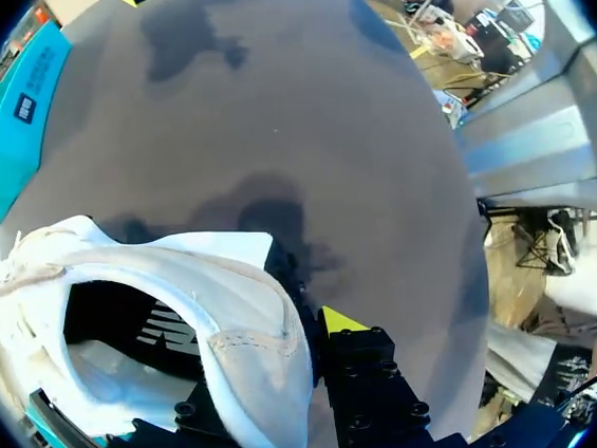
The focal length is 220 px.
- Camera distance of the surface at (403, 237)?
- 22.8 cm
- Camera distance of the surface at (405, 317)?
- 22.6 cm
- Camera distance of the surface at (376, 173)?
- 22.6 cm
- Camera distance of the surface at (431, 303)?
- 23.1 cm
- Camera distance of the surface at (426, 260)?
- 23.1 cm
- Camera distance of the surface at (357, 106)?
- 22.7 cm
